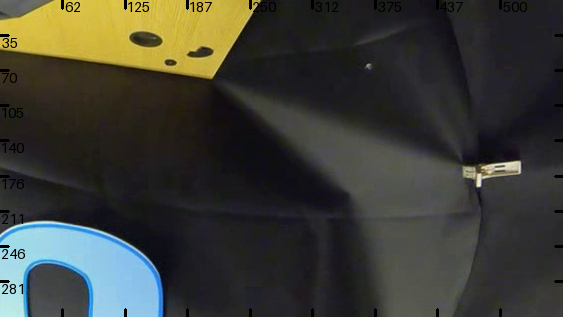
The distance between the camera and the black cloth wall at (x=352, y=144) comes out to 57.6 centimeters.
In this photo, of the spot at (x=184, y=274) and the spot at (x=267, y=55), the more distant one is the spot at (x=267, y=55).
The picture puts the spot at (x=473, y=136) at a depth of 47.2 centimeters.
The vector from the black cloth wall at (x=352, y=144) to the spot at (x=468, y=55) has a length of 26.9 centimeters.
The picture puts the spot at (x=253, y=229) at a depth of 53.2 centimeters.
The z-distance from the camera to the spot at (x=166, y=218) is 48.7 centimeters.
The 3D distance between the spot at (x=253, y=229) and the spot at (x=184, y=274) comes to 14.0 centimeters.
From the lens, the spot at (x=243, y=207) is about 54.0 centimeters away.
